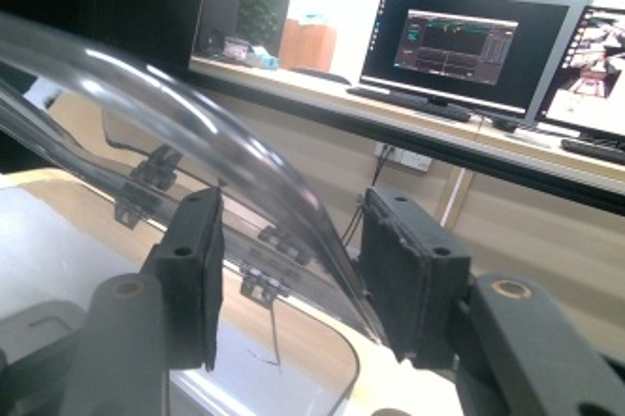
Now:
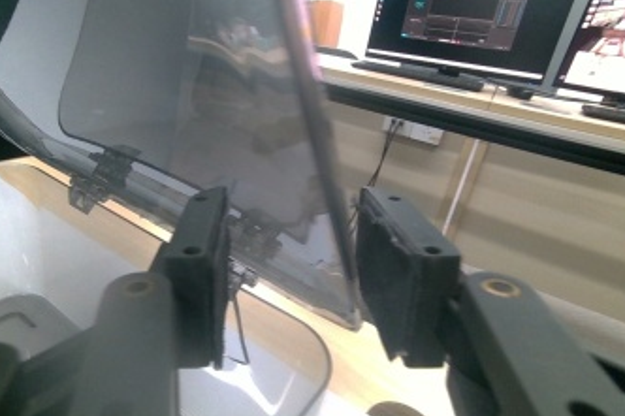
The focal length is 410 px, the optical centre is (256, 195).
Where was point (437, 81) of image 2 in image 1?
[427, 111]
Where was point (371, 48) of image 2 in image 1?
[365, 75]
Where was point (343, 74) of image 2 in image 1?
[338, 99]
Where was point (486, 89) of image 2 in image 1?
[473, 120]
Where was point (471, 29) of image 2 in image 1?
[460, 63]
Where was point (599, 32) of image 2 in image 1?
[577, 73]
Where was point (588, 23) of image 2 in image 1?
[567, 64]
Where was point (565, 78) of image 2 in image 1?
[547, 113]
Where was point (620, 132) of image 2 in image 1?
[595, 167]
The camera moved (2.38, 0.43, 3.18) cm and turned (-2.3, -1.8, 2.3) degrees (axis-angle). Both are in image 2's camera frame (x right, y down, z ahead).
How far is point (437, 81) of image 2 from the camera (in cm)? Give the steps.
Same point in image 1: (427, 111)
Lens distortion: small
Without the rotation = (427, 111) rotated by (2.3, 1.8, -2.3) degrees = (440, 85)
Shift in y = 85 − 81 = 4 px, too small to triangulate
Depth by eye ≈ 134.5 cm
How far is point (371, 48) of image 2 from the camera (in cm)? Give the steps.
Same point in image 1: (365, 75)
Lens distortion: small
Without the rotation = (365, 75) rotated by (2.3, 1.8, -2.3) degrees = (375, 51)
Shift in x = 375 − 371 = 4 px, too small to triangulate
Depth by eye ≈ 158.2 cm
